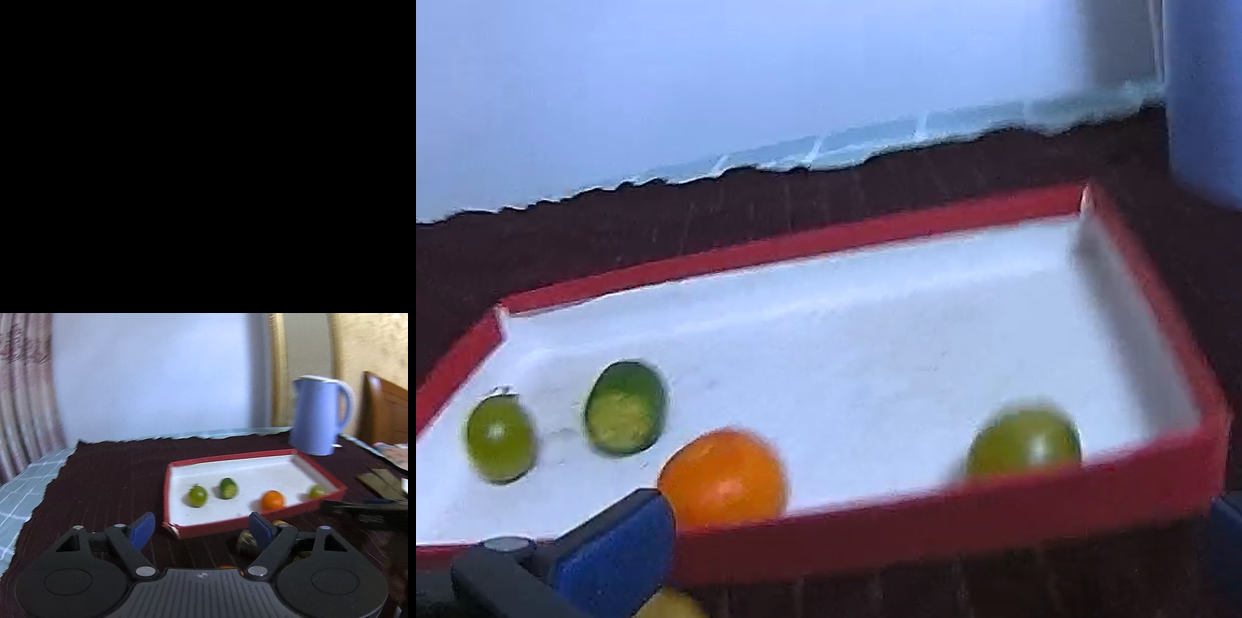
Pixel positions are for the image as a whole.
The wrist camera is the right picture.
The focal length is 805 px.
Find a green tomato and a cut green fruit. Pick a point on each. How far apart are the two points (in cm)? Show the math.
Green tomato: at (500, 438), depth: about 29.2 cm
Cut green fruit: at (626, 406), depth: about 29.9 cm
Offset across the image: about 5.9 cm
Depth offset = 29.9 - 29.2 = 0.7 cm
Straight-line distance = sqrt(offset across the image^2 + depth offset^2) = sqrt(5.9^2 + 0.7^2) = 5.9 cm
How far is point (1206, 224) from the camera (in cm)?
40.2
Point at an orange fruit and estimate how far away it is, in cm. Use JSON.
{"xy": [722, 477], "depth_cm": 23.8}
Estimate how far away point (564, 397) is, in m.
0.36
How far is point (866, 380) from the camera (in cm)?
32.5
